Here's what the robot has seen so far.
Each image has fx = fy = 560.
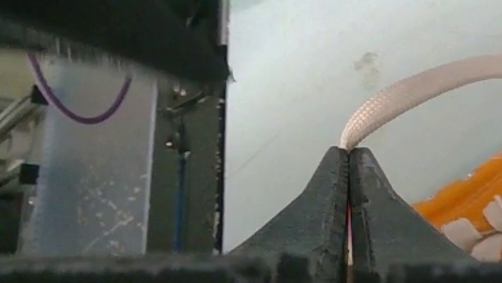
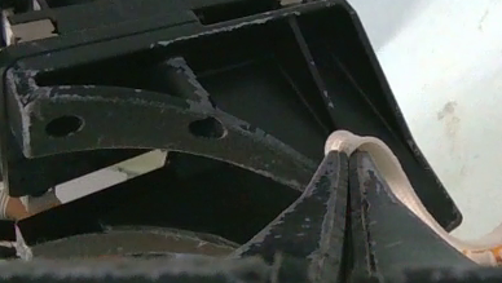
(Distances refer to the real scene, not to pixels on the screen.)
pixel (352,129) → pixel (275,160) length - 2.9cm.
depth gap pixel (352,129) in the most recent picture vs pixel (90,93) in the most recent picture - 3.4cm.
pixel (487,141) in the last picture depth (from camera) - 31.6cm.
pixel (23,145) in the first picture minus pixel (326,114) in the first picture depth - 60.8cm.
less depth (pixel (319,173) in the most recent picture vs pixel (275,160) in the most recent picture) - Pixel (319,173) in the most recent picture.
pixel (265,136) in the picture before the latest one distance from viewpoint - 42.2cm.
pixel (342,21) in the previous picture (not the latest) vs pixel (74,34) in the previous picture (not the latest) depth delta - 21.1cm.
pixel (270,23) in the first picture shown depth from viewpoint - 44.0cm.
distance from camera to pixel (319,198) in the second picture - 10.5cm.
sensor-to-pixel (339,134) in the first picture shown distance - 35.5cm.
